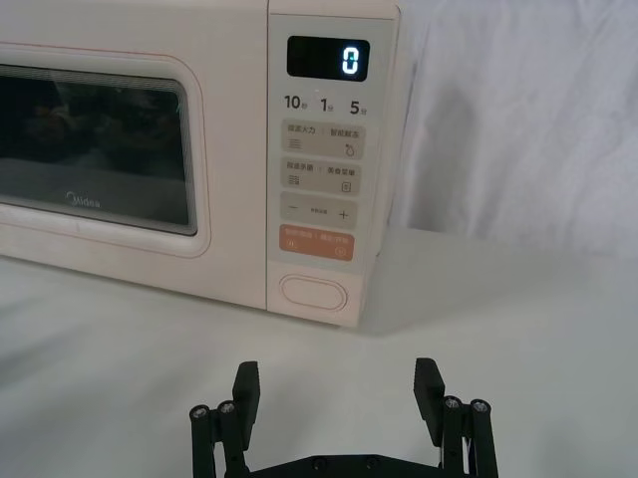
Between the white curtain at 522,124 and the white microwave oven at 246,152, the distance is 44.4 cm.
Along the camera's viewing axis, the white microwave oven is 28.8 cm out.
